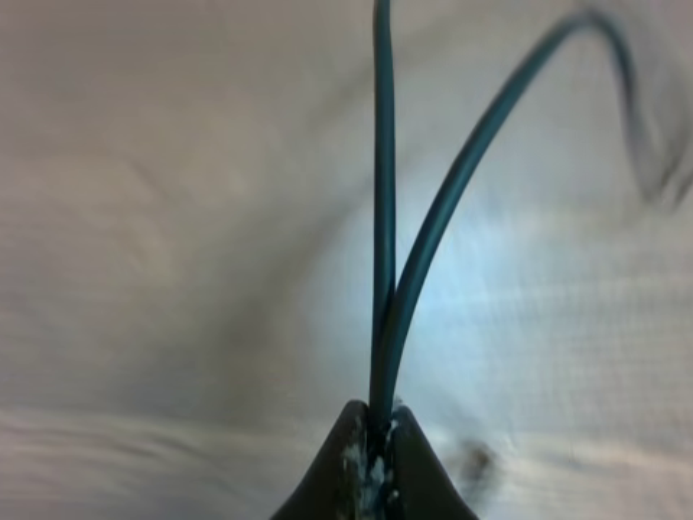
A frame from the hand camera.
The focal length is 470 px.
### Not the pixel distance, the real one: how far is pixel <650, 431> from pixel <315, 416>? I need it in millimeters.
182 millimeters

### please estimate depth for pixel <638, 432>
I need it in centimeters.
24.1 centimeters

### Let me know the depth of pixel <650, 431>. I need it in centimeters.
24.1 centimeters

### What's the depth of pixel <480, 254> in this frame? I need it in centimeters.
25.5 centimeters

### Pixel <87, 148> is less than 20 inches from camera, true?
yes

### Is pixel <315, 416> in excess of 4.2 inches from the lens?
yes

